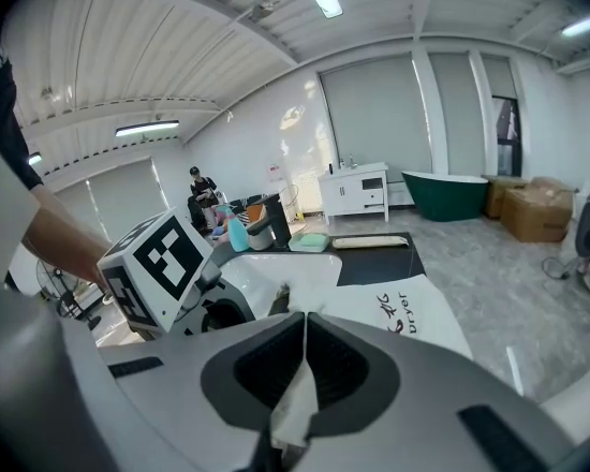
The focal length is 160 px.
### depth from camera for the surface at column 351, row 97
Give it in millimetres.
About 2031 mm.

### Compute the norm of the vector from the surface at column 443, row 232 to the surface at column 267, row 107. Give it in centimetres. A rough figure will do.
approx 348 cm

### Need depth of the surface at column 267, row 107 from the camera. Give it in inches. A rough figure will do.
I'd say 101 in.

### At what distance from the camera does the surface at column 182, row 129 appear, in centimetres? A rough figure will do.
Its depth is about 333 cm.

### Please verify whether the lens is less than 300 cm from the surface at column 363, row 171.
yep

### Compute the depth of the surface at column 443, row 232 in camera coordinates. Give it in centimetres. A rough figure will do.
The surface at column 443, row 232 sits about 149 cm away.

